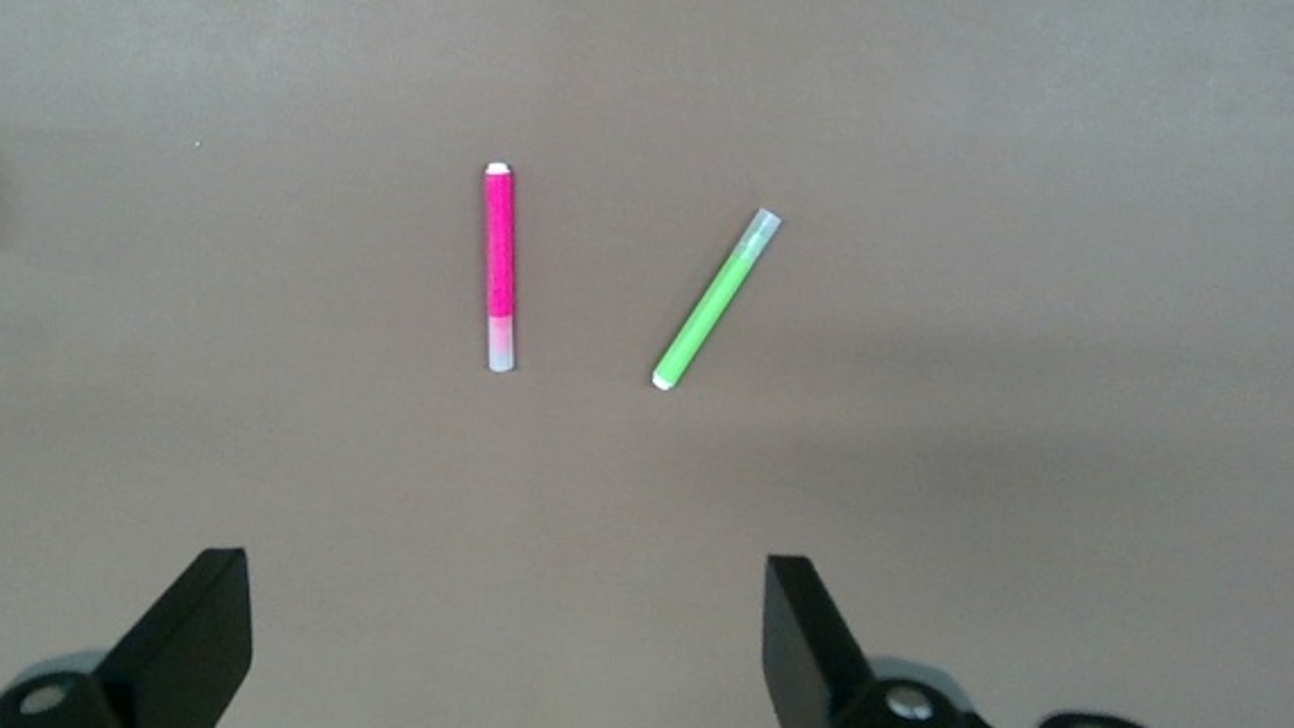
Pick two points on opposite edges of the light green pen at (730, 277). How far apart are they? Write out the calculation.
Actual size ≈ 13.2 cm
Edges: (659, 386), (772, 213)
Size in the image = sqrt((772 - 659)^2 + (386 - 213)^2) = 207 px
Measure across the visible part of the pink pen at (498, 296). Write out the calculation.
Actual size ≈ 13.4 cm
Edges: (498, 162), (498, 370)
Size in the image = 370 - 162 = 208 px
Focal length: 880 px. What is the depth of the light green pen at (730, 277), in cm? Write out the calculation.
Depth = focal length * actual size / size in the image = 880 * 13.2 / 207 = 56.1 cm
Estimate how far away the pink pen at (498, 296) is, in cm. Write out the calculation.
Depth = focal length * actual size / size in the image = 880 * 13.4 / 208 = 56.7 cm
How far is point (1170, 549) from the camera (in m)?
0.590
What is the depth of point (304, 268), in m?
0.569
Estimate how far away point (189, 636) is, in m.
0.126
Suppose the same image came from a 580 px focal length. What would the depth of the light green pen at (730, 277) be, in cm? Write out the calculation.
Depth = focal length * actual size / size in the image = 580 * 13.2 / 207 = 37.0 cm
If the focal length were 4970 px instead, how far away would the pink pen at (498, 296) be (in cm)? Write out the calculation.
Depth = focal length * actual size / size in the image = 4970 * 13.4 / 208 = 320.2 cm
